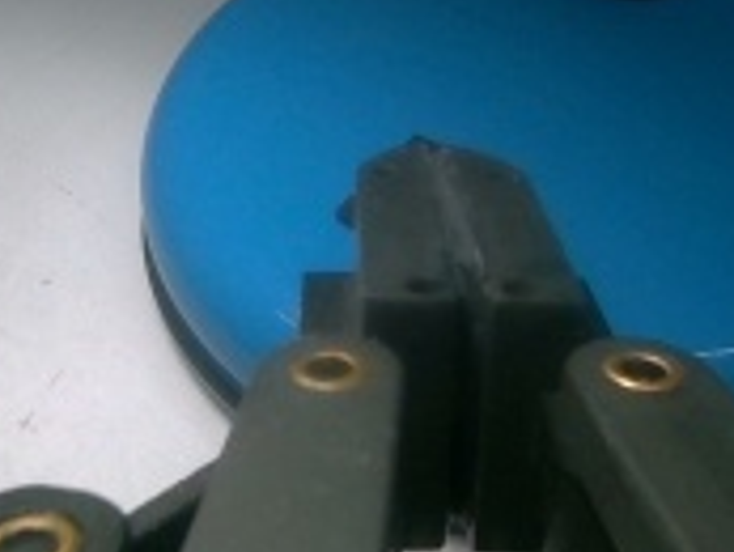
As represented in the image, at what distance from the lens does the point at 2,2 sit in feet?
0.768

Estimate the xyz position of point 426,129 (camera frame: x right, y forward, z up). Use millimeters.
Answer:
(10, 151, 24)

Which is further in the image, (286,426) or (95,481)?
(95,481)

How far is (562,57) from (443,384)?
0.331 ft

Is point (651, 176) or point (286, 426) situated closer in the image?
point (286, 426)

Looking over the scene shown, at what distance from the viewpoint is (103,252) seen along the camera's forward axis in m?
0.176

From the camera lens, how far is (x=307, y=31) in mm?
171

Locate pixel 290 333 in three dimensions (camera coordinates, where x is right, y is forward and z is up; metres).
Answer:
(-0.011, 0.131, -0.008)

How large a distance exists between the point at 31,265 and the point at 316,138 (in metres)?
0.063

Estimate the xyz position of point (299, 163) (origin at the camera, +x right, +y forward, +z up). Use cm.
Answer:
(-1.1, 14.9, 1.8)

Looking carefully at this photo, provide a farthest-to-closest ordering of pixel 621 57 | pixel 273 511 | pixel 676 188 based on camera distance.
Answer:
pixel 621 57, pixel 676 188, pixel 273 511

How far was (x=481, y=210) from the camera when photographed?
3.27 inches

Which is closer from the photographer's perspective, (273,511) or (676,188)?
(273,511)

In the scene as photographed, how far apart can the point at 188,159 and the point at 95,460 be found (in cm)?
5.1

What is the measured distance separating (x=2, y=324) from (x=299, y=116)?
66 millimetres

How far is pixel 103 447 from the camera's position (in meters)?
0.149

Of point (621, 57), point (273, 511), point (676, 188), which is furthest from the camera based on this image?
point (621, 57)

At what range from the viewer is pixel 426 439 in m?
0.075

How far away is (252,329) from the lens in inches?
5.38

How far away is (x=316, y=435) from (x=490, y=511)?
21mm

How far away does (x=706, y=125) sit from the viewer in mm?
146

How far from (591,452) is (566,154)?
88 mm

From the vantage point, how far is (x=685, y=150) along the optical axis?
0.143 meters
